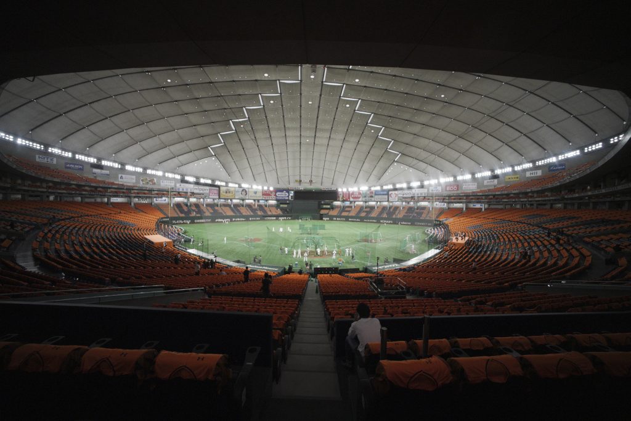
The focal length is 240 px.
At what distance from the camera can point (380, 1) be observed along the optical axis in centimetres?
362

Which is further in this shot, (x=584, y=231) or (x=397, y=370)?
(x=584, y=231)

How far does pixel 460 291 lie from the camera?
374 inches

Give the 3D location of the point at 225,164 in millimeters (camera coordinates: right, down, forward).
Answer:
(-21308, -10763, 56469)

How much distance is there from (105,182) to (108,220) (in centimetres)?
1451

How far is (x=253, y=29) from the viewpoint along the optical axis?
414cm

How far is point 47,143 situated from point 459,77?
5199 cm

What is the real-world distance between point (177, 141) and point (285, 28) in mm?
47250

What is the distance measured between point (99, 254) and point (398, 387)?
20.4 metres

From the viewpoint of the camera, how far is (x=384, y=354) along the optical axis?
2.35 metres

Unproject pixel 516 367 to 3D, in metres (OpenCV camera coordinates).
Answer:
(1.69, 1.31, 2.01)

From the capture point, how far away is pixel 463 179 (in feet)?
165

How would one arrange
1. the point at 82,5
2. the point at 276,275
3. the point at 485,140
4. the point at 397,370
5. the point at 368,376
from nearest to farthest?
the point at 397,370
the point at 368,376
the point at 82,5
the point at 276,275
the point at 485,140

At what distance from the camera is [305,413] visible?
286 centimetres

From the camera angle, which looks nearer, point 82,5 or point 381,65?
point 82,5

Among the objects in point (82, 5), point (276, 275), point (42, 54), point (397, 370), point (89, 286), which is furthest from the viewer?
point (276, 275)

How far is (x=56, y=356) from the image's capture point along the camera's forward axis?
2047mm

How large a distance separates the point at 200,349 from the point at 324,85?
1370 inches

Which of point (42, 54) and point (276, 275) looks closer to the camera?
point (42, 54)

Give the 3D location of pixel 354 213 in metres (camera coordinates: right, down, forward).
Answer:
(11.48, 0.92, 71.31)

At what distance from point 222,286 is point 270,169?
54.3 m

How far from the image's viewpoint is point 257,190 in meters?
50.0

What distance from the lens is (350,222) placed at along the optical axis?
6412 cm
